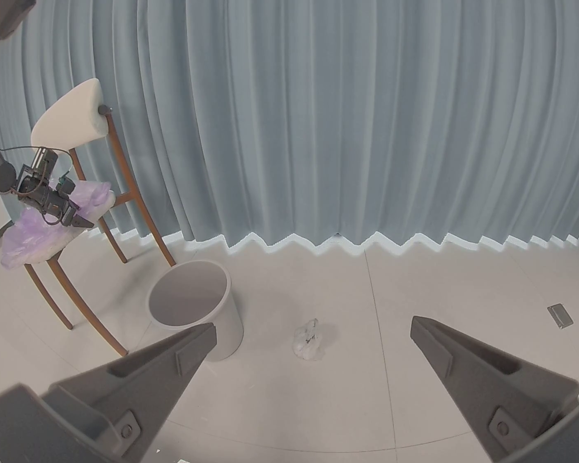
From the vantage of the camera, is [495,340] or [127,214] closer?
[495,340]

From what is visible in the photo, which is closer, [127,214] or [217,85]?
[217,85]

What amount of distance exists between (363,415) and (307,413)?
0.453 ft

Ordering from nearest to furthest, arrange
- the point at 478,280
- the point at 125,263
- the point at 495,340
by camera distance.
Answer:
the point at 495,340 → the point at 478,280 → the point at 125,263

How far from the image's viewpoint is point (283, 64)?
0.617m

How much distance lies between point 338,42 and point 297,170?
47.8 centimetres

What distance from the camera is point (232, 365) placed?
0.556m

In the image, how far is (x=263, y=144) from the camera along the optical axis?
72.0cm

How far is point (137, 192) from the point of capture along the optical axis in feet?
2.237

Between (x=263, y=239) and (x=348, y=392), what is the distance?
2.268ft

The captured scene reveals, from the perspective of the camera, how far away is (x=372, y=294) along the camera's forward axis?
70.4cm

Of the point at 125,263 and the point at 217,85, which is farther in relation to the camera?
the point at 125,263

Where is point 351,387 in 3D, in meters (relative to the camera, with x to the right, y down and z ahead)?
(0.152, 0.413, 0.471)

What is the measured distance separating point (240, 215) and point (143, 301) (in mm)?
557

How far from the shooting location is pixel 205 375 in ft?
1.750

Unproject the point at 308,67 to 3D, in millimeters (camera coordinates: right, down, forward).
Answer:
(46, -504, 547)

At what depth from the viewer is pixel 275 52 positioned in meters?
0.584

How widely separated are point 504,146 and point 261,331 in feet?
3.686

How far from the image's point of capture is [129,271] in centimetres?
90.4

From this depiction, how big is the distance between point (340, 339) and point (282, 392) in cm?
22.6

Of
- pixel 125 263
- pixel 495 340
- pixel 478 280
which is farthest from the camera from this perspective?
pixel 125 263

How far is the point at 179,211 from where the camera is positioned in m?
0.920

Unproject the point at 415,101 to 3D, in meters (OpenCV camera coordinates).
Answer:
(0.407, -0.432, 0.549)
